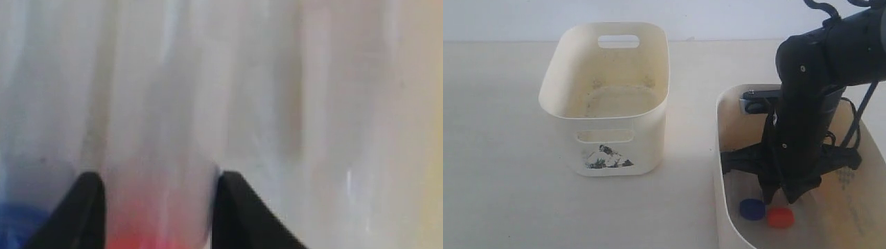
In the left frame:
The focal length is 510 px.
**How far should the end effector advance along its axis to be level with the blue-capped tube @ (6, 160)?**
Approximately 0.007 m

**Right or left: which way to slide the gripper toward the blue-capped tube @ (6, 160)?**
Left

